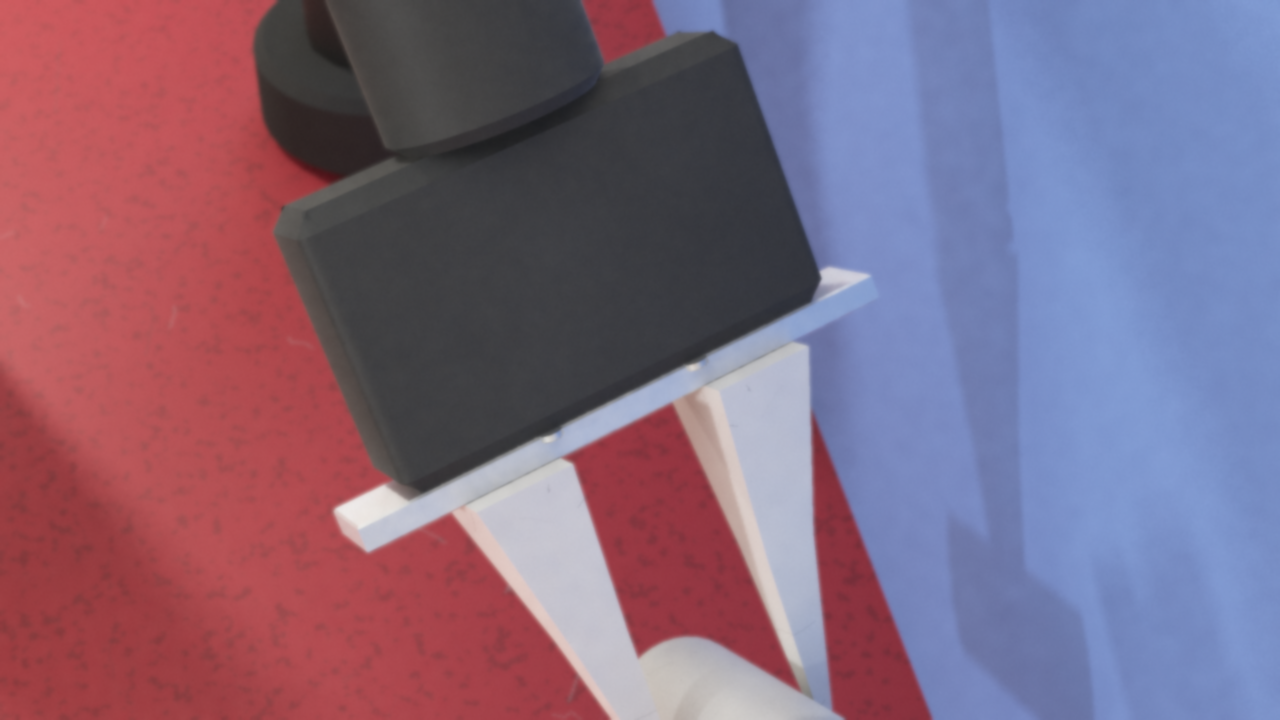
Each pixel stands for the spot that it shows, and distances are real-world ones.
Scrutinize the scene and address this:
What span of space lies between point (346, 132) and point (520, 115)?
1.166ft

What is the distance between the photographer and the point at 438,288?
42.7 cm

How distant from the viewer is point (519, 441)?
0.441 metres

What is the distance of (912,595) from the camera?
614 mm

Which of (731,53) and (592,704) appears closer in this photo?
(731,53)

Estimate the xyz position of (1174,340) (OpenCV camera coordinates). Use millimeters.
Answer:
(99, -4, 410)

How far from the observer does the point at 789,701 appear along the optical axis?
0.461 meters

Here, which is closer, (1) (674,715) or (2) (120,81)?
(1) (674,715)

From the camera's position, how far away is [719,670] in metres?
0.486

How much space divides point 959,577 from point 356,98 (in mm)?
299

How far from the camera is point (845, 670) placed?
0.624 meters

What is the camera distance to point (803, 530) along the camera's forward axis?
470 mm

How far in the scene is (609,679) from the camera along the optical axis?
1.504 feet

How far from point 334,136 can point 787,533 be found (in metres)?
0.348

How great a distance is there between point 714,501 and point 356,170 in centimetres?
19.4

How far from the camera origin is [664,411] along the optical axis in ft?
2.291

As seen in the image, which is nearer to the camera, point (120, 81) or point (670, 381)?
point (670, 381)

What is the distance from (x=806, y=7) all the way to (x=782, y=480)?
215 millimetres

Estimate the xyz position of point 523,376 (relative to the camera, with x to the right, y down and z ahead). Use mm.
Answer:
(-23, 3, 436)

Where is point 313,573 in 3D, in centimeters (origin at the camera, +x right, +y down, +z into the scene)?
(-9.5, 6.2, 64.9)

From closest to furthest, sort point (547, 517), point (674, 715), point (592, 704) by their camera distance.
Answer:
point (547, 517) → point (674, 715) → point (592, 704)

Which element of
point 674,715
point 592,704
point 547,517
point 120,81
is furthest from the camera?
point 120,81
